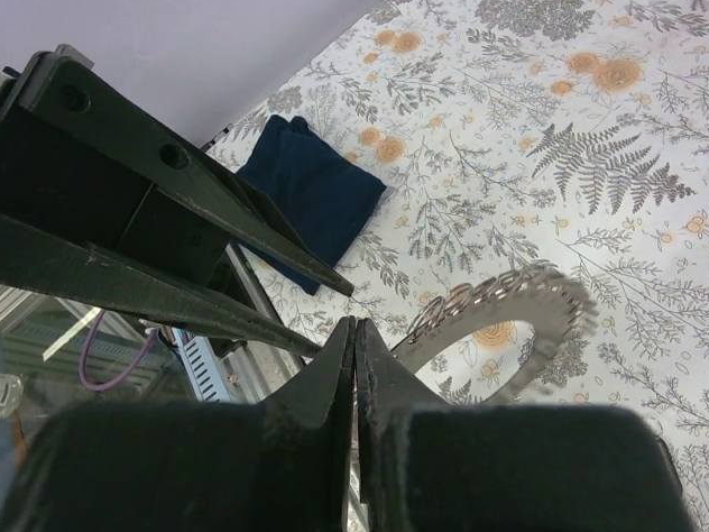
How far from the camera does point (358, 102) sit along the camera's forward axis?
2.010 ft

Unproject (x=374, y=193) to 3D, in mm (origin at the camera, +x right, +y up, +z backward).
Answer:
(23, 84, -516)

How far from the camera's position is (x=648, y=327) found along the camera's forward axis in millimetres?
372

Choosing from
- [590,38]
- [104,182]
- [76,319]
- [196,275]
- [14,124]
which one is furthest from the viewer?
[76,319]

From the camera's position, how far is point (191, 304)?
15.7cm

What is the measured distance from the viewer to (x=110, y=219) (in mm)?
160

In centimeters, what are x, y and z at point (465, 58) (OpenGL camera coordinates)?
(14.4, 26.9, -56.8)

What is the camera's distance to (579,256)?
1.371 feet

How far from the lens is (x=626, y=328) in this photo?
37.9cm

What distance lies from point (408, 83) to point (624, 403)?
1.489ft

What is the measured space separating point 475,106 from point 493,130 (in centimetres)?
4.6

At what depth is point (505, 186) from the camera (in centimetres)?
47.6

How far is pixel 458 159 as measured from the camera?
513mm

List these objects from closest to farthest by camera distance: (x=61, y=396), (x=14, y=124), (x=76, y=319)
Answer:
(x=14, y=124) < (x=61, y=396) < (x=76, y=319)

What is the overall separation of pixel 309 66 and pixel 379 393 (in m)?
0.693

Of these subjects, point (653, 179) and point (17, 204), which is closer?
point (17, 204)

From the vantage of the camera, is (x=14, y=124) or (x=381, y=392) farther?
(x=14, y=124)

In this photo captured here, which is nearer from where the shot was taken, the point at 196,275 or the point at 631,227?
the point at 196,275

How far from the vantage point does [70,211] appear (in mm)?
150

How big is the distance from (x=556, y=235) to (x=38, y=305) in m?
0.805

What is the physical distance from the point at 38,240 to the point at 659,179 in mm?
487

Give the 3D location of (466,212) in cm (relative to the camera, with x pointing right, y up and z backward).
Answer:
(12.3, 5.9, -48.3)

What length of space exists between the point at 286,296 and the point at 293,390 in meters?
0.456
